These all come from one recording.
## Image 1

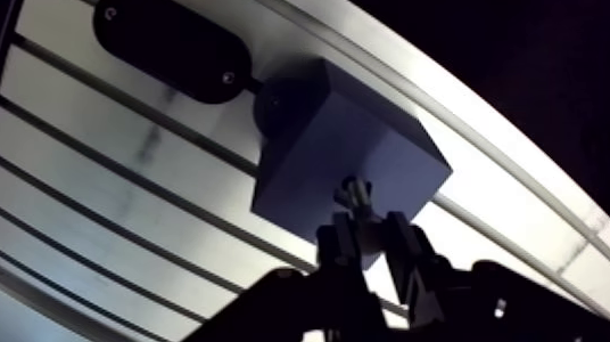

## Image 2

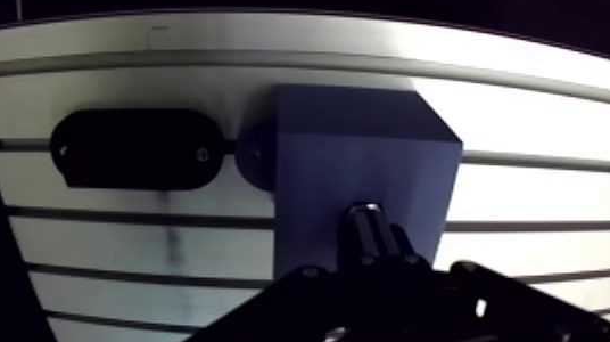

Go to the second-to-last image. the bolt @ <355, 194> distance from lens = 0.196 meters.
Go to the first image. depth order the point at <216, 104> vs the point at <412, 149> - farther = The point at <216, 104>.
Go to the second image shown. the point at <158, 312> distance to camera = 0.296 meters.
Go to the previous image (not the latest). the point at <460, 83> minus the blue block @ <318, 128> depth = 0.062 meters.
